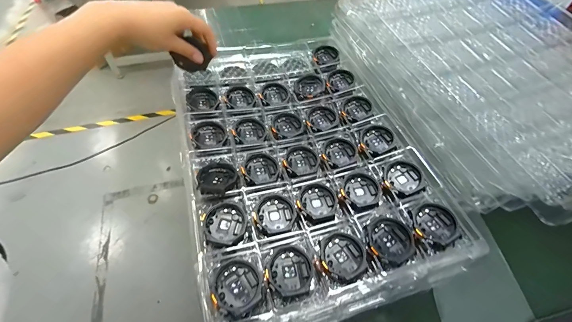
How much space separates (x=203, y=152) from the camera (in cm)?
38.1

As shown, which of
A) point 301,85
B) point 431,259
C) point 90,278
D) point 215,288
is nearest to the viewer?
point 215,288

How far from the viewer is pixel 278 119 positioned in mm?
438

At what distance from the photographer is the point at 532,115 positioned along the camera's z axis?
0.355 meters

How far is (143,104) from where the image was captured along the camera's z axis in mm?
1861

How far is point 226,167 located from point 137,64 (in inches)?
72.19

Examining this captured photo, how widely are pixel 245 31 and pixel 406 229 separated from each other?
70.1 cm

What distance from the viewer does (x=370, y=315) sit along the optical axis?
14.10 inches

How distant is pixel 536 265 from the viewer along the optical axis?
0.634 m

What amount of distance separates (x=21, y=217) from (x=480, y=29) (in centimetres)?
175.4

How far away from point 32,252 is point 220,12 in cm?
131.6

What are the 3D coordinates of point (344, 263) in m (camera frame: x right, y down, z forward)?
(0.064, 0.112, 0.306)

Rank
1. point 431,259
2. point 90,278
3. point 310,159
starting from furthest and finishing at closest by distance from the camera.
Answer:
point 90,278 > point 310,159 > point 431,259

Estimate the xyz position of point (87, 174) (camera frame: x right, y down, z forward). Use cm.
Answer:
(-98.7, 6.6, 138.6)

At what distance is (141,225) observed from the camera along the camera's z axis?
1216 mm

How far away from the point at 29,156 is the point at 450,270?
1.875m

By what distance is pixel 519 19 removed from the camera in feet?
1.540

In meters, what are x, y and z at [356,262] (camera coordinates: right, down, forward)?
(0.077, 0.111, 0.305)

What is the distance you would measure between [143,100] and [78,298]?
1239 millimetres

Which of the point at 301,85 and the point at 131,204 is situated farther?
the point at 131,204

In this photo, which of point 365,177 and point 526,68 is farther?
point 526,68

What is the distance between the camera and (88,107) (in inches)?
69.61
